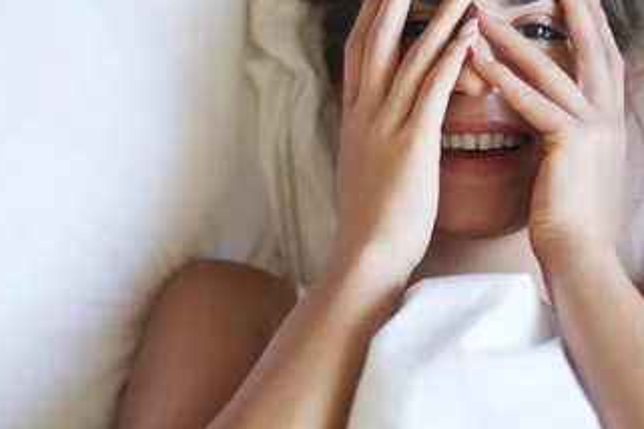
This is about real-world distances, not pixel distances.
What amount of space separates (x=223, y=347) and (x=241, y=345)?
0.07ft

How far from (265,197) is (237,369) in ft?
0.66

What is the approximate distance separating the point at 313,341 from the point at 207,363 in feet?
0.49

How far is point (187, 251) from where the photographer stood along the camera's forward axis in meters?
1.04

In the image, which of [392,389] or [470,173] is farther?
[470,173]

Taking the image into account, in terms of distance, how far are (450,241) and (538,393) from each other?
0.27 m

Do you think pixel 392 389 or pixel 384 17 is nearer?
pixel 392 389

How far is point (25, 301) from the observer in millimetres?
951

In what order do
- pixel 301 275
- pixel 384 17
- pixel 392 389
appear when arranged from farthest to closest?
pixel 301 275 → pixel 384 17 → pixel 392 389

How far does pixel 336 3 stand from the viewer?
1.10 meters

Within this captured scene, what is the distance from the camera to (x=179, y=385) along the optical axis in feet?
3.10

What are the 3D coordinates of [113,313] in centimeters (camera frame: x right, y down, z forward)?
(-18, 9, 100)

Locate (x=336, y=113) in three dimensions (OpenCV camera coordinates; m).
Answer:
(0.01, -0.10, 1.12)

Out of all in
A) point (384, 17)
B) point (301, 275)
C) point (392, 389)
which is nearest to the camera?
point (392, 389)

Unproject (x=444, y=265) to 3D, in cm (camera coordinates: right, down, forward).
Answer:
(11, 5, 102)

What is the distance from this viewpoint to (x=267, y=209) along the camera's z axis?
3.65 feet

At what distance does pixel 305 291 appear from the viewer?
994 mm

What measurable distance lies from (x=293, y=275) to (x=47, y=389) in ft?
0.90

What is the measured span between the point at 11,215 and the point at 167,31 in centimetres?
21

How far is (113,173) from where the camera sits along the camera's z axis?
98 cm

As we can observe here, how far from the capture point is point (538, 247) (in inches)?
35.6

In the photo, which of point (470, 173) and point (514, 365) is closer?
point (514, 365)

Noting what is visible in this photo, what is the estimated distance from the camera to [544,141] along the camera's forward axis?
3.04ft
